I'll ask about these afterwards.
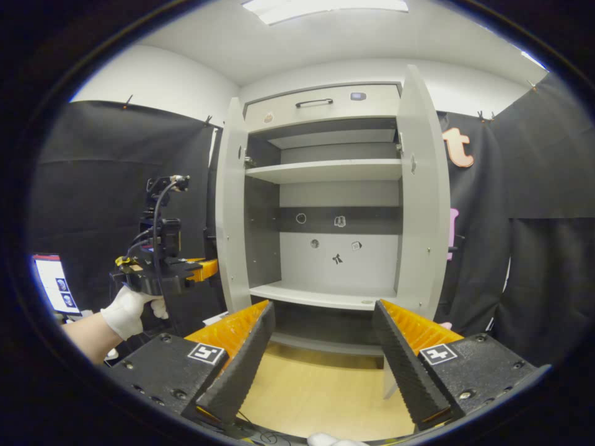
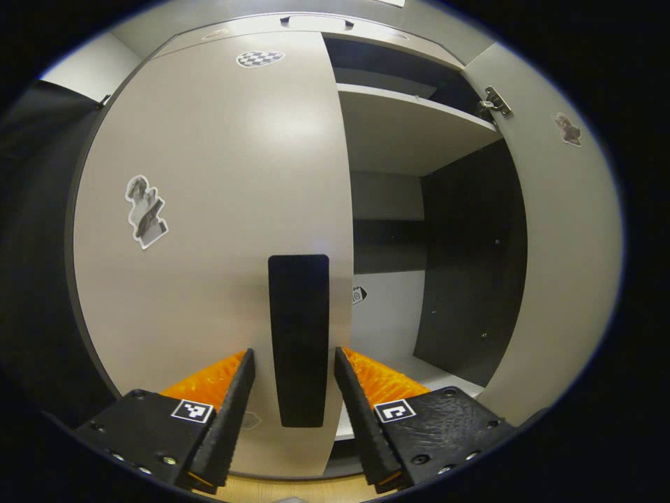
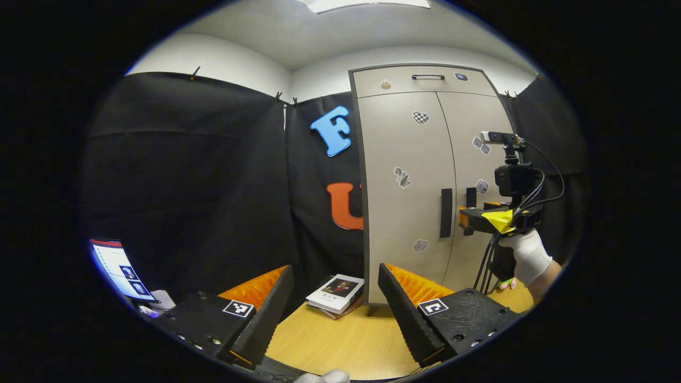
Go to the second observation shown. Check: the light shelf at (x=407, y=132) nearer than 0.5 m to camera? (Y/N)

Y

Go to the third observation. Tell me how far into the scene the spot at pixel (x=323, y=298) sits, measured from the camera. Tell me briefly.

Looks like 0.619 m.

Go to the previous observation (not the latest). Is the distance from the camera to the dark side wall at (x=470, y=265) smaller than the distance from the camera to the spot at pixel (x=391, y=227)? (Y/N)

Y

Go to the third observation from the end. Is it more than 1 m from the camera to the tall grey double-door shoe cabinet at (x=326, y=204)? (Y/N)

N

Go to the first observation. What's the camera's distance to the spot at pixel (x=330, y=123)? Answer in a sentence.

That's 0.529 m.

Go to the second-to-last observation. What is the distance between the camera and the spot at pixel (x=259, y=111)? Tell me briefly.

About 0.140 m from the camera.

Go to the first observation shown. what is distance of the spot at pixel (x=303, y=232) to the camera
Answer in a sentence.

It's roughly 0.898 m from the lens.

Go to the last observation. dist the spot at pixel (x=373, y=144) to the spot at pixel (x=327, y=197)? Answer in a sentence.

The distance is about 0.617 m.

